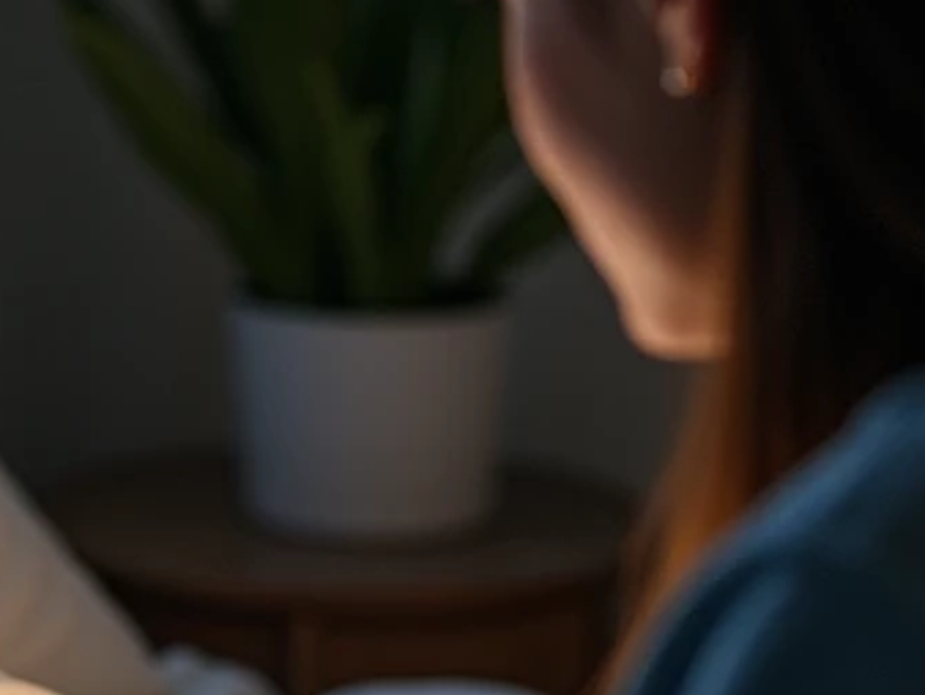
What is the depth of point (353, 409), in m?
2.338
